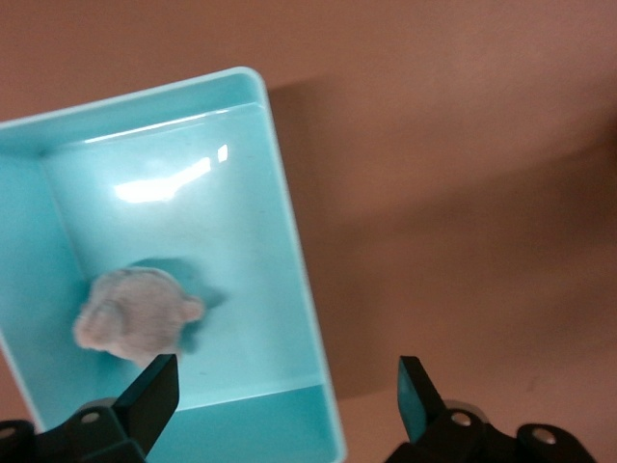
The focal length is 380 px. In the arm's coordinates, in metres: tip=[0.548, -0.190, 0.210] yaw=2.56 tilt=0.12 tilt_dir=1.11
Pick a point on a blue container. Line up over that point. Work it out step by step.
Blue container: at (290, 280)
Spot straight below the gripper: (298, 254)
Gap right in the image: about -0.008 m
Gap up in the image: about -0.027 m
Image right, in the arm's axes = (cos(yaw), sin(yaw)) = (cos(2.56), sin(2.56)) = (-0.836, 0.549)
Image up, in the arm's axes = (-sin(yaw), cos(yaw)) = (-0.549, -0.836)
Move = gap right * image right + gap up * image up = -0.008 * (-0.836, 0.549) + (-0.027) * (-0.549, -0.836) = (0.022, 0.018) m
New position = tip + move = (0.548, -0.190) + (0.022, 0.018) = (0.570, -0.172) m
Distance to move = sqrt(0.022^2 + 0.018^2) = 0.028 m
Lined up to begin with (within 0.02 m)? 0.028 >= 0.02, so no
